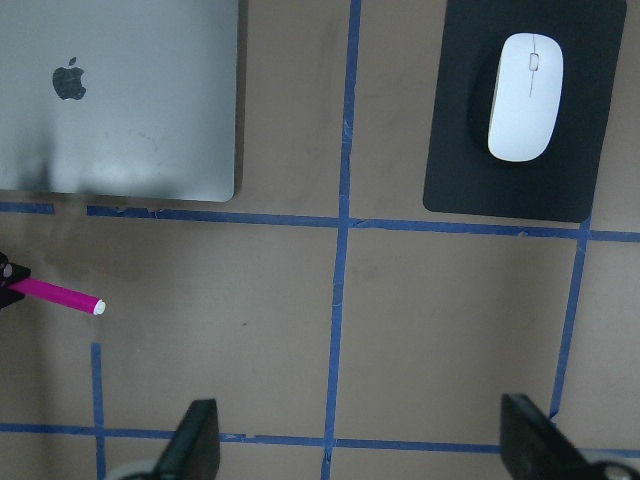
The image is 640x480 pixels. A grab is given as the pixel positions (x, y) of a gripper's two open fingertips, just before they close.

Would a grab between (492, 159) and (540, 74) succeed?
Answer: No

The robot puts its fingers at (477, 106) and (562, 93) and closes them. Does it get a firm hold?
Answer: Yes

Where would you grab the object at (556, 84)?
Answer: [[477, 95], [563, 103]]

